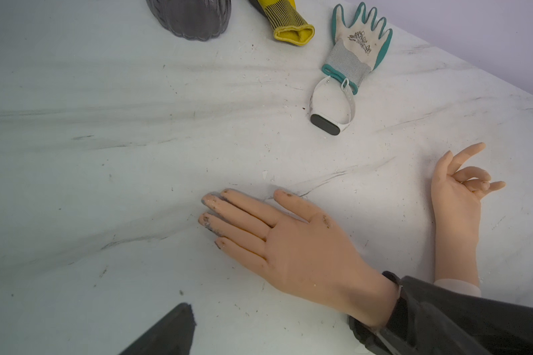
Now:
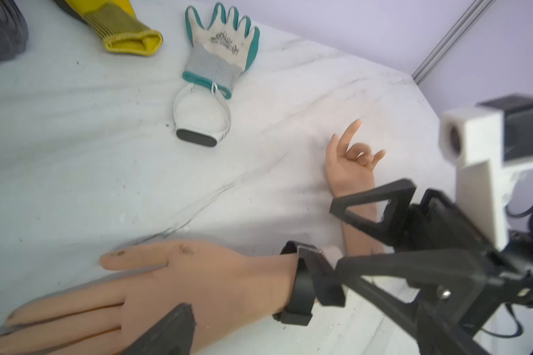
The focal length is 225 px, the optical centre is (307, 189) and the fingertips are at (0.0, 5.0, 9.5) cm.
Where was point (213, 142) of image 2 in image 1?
[337, 131]
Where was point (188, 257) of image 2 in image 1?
[325, 227]
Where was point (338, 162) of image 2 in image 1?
[447, 181]
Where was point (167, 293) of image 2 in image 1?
[301, 242]
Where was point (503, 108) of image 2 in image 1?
out of view
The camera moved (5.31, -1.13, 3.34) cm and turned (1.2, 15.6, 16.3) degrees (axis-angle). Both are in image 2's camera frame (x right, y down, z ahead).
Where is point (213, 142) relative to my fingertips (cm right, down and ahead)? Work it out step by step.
Match in image 1: (337, 131)
Lens distortion: small
Without the rotation = (337, 131) rotated by (-1.2, -15.6, -16.3) degrees = (259, 138)
Parallax in x = 259 − 213 = 46 px
Pixels from centre = 259 − 307 = -48 px
Depth = (focal length × move right − pixels from centre × move ahead) / parallax = (225 × 5.31 − (-48) × 3.34) / 46 = (1194.75 − (-160.32)) / 46 = 1355.07 / 46 = 29.5 cm
Right of the camera ≈ -12.3 cm
Down from the camera ≈ -5.7 cm
From the fingertips = (right, down, depth) − fingertips = (-12.3, -5.7, 29.5) − (0.0, 5.0, 9.5) = (-12.3, -10.7, 20.0) cm
Would closing now pinch that exact spot? no
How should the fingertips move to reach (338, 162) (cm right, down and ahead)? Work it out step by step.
Match in image 1: (447, 181)
Lens distortion: small
Without the rotation = (447, 181) rotated by (-1.2, -15.6, -16.3) degrees = (367, 160)
Parallax in x = 367 − 338 = 29 px
Pixels from centre = 367 − 307 = 60 px
Depth = (focal length × move right − pixels from centre × move ahead) / parallax = (225 × 5.31 − 60 × 3.34) / 29 = (1194.75 − 200.4) / 29 = 994.35 / 29 = 34.3 cm
Right of the camera ≈ 4.7 cm
Down from the camera ≈ -3.7 cm
From the fingertips = (right, down, depth) − fingertips = (4.7, -3.7, 34.3) − (0.0, 5.0, 9.5) = (4.7, -8.7, 24.8) cm
Would closing now pinch that exact spot? no
